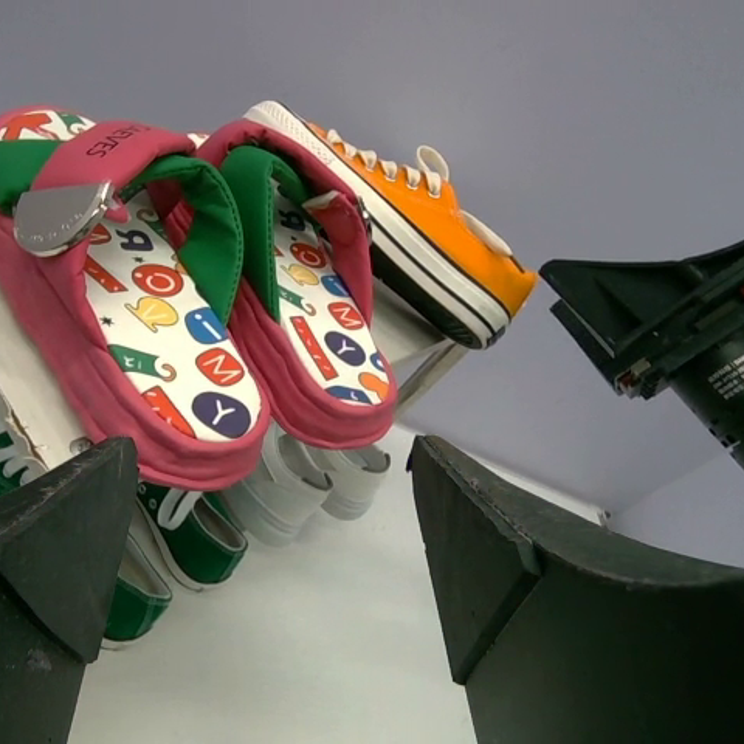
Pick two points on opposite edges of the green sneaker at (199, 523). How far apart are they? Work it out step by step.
True size ~ 6.4 cm
Edge pixels: (158, 545), (224, 511)
Size in pixels = sqrt((224 - 158)**2 + (545 - 511)**2) = 74 px
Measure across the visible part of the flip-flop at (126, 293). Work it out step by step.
True size ~ 11.0 cm
Edge pixels: (37, 345), (239, 228)
Size in pixels = sqrt((239 - 37)**2 + (345 - 228)**2) = 233 px
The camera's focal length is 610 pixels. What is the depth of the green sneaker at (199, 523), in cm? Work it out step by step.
Distance from the camera = focal length * true size / size in pixels = 610 * 6.4 / 74 = 52.8 cm
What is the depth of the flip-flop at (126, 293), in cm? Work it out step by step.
Distance from the camera = focal length * true size / size in pixels = 610 * 11.0 / 233 = 28.8 cm
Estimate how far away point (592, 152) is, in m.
0.638
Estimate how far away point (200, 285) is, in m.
0.305
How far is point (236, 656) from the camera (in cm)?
58.7
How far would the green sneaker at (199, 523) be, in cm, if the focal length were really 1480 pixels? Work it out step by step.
Distance from the camera = focal length * true size / size in pixels = 1480 * 6.4 / 74 = 128.0 cm
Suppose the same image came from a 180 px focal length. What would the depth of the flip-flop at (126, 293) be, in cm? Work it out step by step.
Distance from the camera = focal length * true size / size in pixels = 180 * 11.0 / 233 = 8.5 cm
